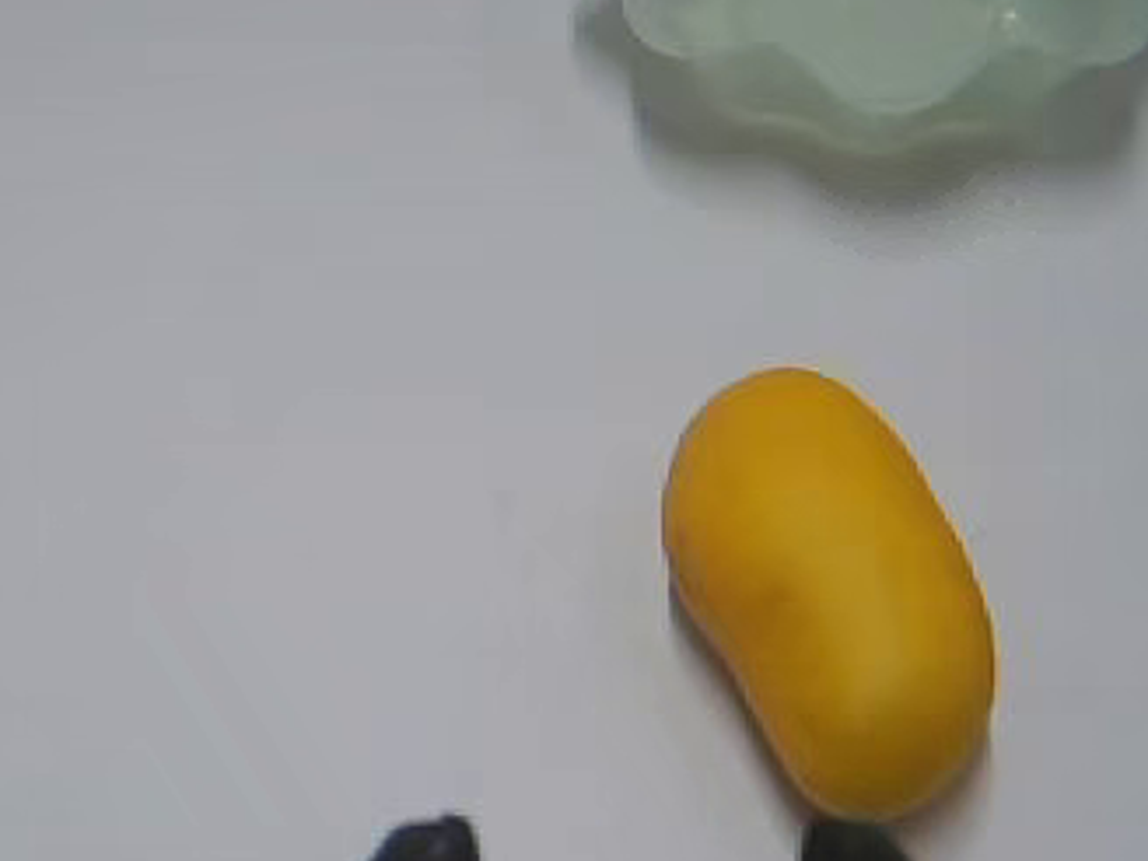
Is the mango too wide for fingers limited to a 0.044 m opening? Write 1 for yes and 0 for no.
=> 1
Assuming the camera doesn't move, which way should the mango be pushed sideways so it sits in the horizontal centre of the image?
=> Left
